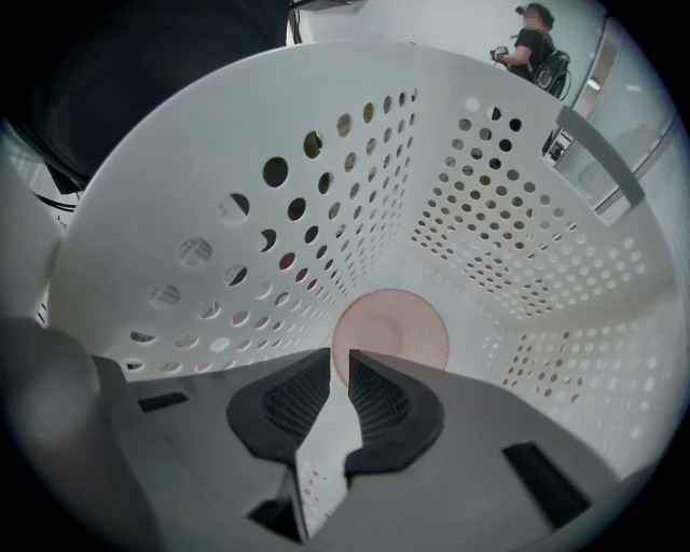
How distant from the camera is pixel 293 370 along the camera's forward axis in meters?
0.08
